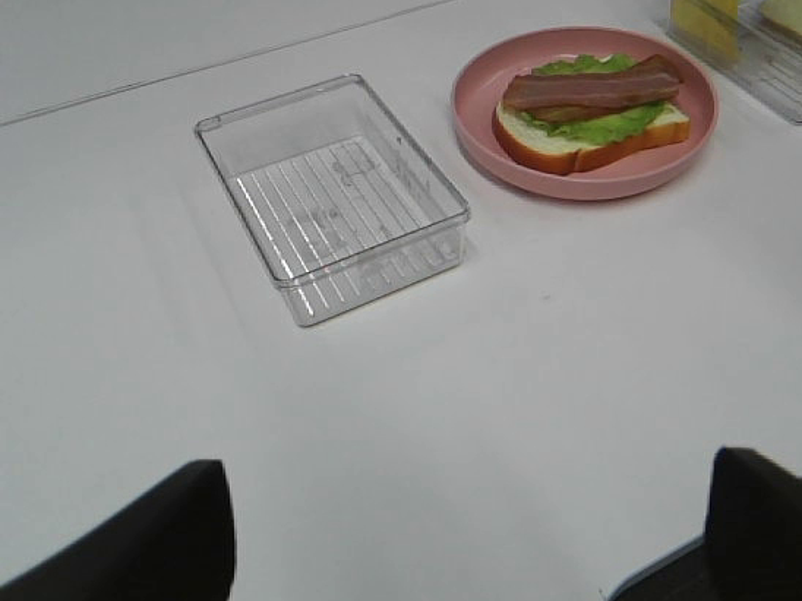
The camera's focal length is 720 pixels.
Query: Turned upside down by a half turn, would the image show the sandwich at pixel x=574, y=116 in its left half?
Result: yes
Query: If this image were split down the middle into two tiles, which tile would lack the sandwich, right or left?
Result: left
